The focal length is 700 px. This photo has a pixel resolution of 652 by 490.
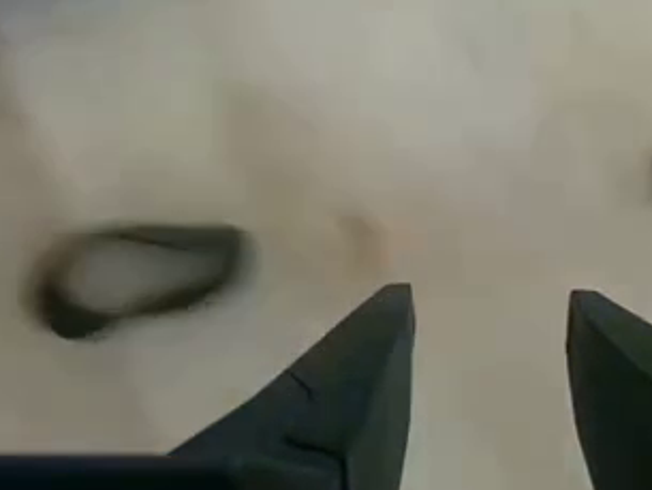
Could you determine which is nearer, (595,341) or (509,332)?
(595,341)

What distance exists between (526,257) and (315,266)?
6.4 centimetres

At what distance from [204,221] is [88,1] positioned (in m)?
0.07

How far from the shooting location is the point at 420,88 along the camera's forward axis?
198 mm

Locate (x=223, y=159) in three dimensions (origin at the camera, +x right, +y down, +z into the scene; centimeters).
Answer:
(-2.7, -2.4, 19.7)

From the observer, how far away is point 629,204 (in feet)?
0.68

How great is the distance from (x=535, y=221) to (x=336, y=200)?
60 millimetres

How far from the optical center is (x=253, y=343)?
204 mm

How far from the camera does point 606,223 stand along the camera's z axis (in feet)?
0.68

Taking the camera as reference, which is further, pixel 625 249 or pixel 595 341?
pixel 625 249

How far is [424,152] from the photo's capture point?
0.20 m

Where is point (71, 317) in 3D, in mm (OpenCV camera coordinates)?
(-66, 19, 199)

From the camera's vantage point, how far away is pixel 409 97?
198 mm

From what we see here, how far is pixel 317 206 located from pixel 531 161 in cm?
6.5

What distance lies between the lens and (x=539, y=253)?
0.676 feet

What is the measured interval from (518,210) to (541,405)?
0.200 feet

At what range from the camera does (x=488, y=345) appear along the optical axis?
20.9cm

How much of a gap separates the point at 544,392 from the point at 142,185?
0.436ft

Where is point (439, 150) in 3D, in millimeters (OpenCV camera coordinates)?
(34, -28, 200)

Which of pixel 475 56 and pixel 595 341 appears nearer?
pixel 595 341

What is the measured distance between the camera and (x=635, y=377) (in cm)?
7.6
